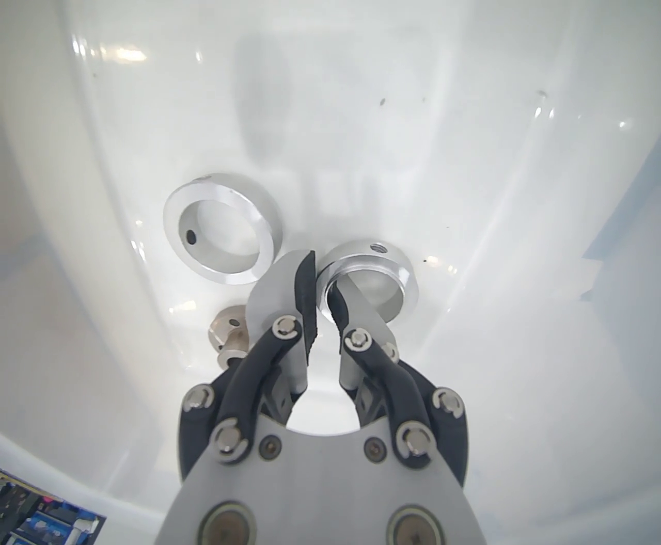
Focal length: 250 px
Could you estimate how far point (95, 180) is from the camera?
114 mm
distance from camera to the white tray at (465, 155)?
90 mm
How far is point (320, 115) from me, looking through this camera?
89 mm
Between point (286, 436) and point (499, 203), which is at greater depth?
point (499, 203)
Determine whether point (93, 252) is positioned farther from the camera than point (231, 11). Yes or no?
yes
